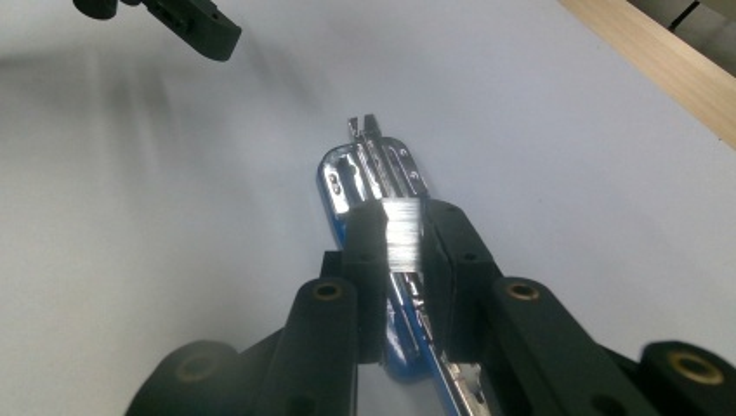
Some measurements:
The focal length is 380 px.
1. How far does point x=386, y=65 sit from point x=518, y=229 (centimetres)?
about 16.4 centimetres
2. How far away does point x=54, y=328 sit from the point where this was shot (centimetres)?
about 18.2 centimetres
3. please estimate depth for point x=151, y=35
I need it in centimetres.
about 31.4 centimetres
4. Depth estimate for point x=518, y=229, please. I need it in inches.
about 8.4 inches
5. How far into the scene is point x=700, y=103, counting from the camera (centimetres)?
about 30.1 centimetres
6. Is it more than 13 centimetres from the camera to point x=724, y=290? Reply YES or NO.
YES
